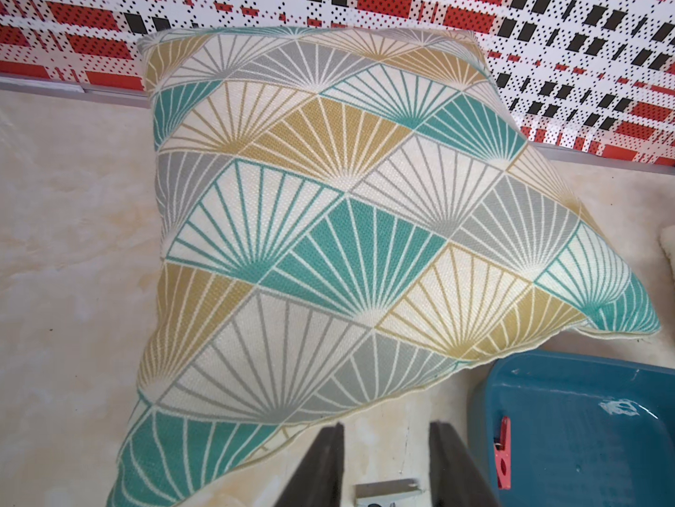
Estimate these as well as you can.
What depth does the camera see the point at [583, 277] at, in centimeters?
About 22.1 centimeters.
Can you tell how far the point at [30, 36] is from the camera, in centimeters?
Approximately 46.7 centimeters.
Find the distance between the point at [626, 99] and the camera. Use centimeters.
The camera is 46.6 centimeters from the point at [626, 99].
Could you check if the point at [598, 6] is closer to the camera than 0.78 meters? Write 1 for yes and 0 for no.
1
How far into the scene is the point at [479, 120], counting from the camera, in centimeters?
Around 24.7 centimeters.
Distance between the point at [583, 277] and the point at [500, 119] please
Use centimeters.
Straight line: 14.2 centimeters.
